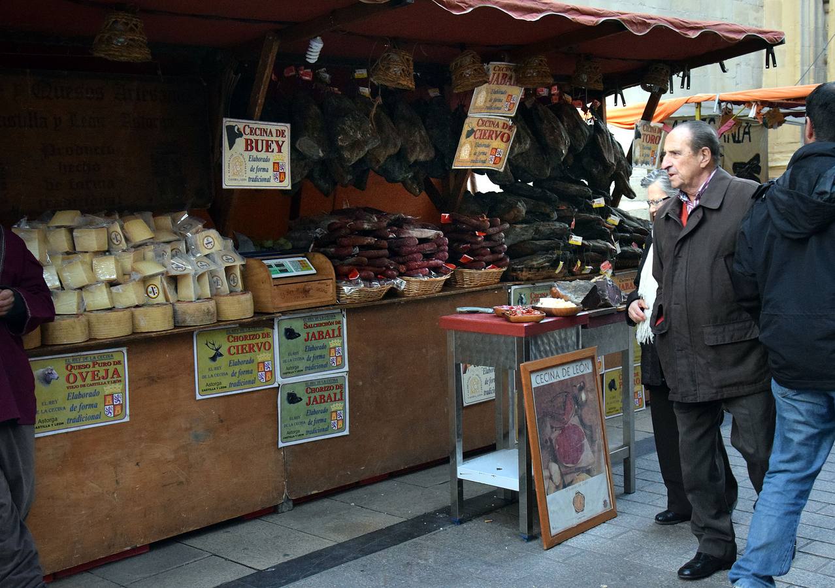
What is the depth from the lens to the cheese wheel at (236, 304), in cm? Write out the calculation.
Edge pixels: (215, 306), (253, 306)
Real size parallel to the image plane ≈ 19.9 cm
Size in the image = 253 − 215 = 38 px
Focal length ≈ 850 px
Distance = focal length × real size ÷ size in the image = 850 × 19.9 ÷ 38 = 445.1 cm
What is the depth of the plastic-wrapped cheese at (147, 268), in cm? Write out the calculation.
Edge pixels: (132, 270), (165, 267)
Real size parallel to the image plane ≈ 16.8 cm
Size in the image = √((165 − 132)² + (270 − 267)²) = 33 px
Distance = focal length × real size ÷ size in the image = 850 × 16.8 ÷ 33 = 432.7 cm
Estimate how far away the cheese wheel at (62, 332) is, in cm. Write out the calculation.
Edge pixels: (41, 332), (89, 328)
Real size parallel to the image plane ≈ 21.8 cm
Size in the image = √((89 − 41)² + (332 − 328)²) = 48 px
Distance = focal length × real size ÷ size in the image = 850 × 21.8 ÷ 48 = 386.0 cm
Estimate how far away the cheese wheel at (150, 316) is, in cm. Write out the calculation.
Edge pixels: (132, 318), (173, 318)
Real size parallel to the image plane ≈ 20.3 cm
Size in the image = 173 − 132 = 41 px
Distance = focal length × real size ÷ size in the image = 850 × 20.3 ÷ 41 = 420.9 cm
